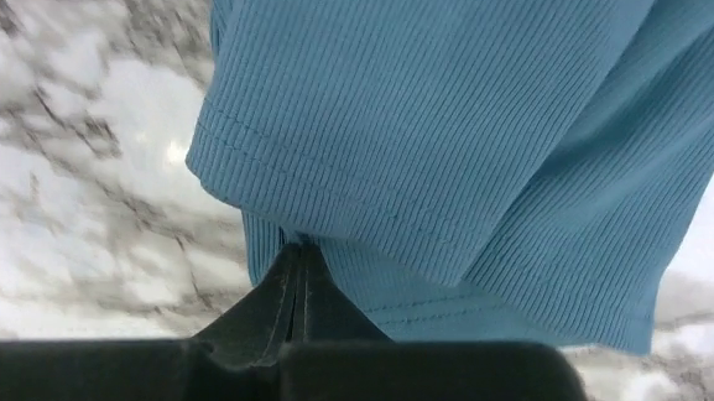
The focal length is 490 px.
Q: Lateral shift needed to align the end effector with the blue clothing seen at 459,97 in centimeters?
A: 3.7 to the right
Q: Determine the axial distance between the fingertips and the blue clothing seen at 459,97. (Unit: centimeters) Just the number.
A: 0.6
